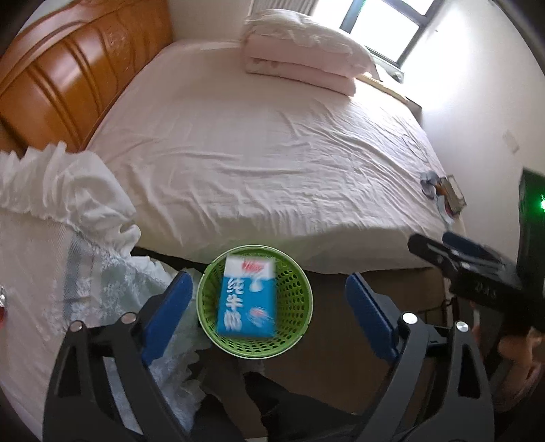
Question: is pixel 295,279 further away than 400mm from cam
(Y/N)
Answer: Y

Question: What depth would a depth sensor at the camera report for pixel 127,77? (in millimeters)
Answer: ~638mm

Question: For the log: distance between pixel 295,279 and pixel 139,70? (in millimeters)
Answer: ~1211mm

Question: Tell me the distance from the viewpoint to pixel 139,70. (in millimeters)
Answer: ~722mm

Question: Pixel 127,77 is how far from pixel 185,364? (in millimeters)
Answer: ~1202mm

Question: Camera-to-pixel 380,58 range? (in millimeters)
Answer: ~1579mm

Question: Need depth of pixel 143,331 from the camera. (in millimeters)
Answer: ~69mm

